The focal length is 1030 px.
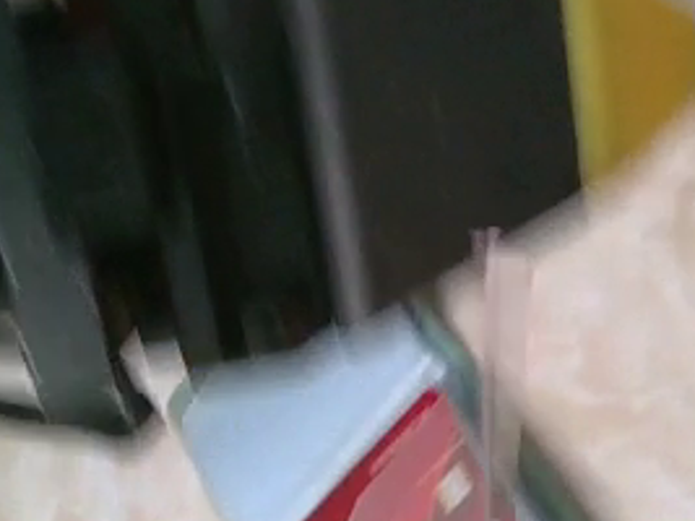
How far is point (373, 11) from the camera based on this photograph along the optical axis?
126mm

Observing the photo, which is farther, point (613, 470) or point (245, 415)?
point (245, 415)

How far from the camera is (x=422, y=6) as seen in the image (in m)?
0.126

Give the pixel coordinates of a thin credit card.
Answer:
[490,420]

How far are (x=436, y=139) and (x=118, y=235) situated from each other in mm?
40

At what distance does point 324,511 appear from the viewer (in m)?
0.301

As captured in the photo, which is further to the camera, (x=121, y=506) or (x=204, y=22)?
(x=121, y=506)

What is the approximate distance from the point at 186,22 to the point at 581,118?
0.053m

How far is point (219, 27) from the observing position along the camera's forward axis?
131 mm

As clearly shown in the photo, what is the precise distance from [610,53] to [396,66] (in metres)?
0.028

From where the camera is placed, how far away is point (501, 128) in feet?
0.424

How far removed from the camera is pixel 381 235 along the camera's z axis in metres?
0.129

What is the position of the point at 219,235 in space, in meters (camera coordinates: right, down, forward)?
(-0.016, -0.003, 0.138)

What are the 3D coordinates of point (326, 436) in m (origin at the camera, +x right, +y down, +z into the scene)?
(-0.006, 0.053, 0.309)

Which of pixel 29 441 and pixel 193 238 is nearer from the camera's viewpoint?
pixel 193 238

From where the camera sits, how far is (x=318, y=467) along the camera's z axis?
310 mm

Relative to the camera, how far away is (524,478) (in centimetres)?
26.6

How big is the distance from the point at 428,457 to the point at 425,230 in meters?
0.155
